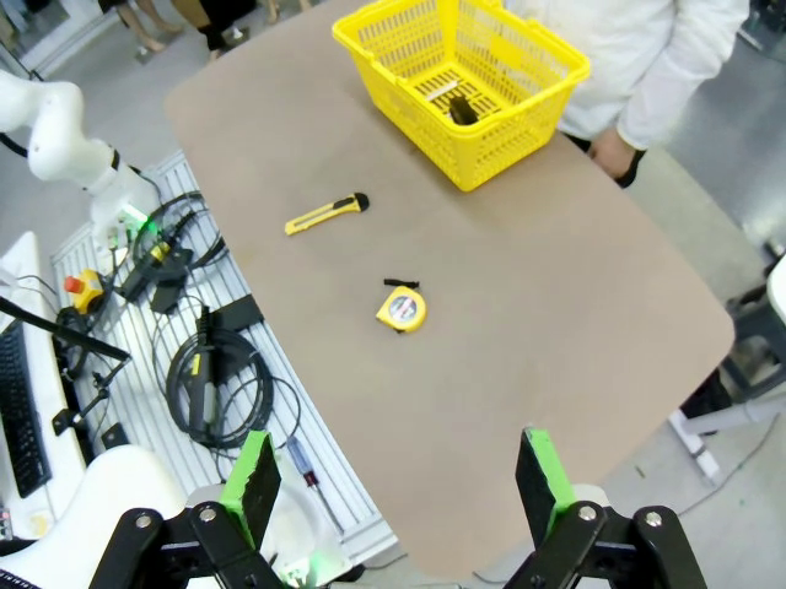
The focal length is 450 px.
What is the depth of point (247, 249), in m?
0.717
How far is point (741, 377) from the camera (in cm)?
125.9
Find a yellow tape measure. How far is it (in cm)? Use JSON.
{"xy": [402, 312], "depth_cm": 61.7}
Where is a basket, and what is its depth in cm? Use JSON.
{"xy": [424, 54], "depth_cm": 75.7}
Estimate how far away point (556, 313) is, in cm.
60.7
